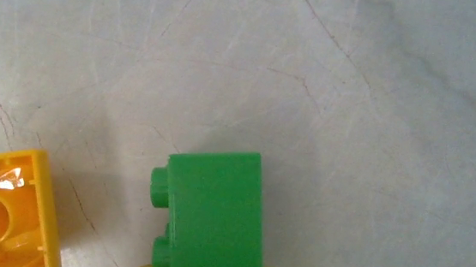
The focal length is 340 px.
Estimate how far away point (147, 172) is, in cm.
10.1
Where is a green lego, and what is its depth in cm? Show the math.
Location: (209, 191)
Opposite edges: (152, 257), (260, 256)
Size in pixels = √((260 − 152)² + (257 − 256)²) = 108 px
Physical size ≈ 2.3 cm
Distance = focal length × physical size / size in pixels = 340 × 2.3 / 108 = 7.2 cm
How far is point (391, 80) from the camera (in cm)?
9.6
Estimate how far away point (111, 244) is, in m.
0.102
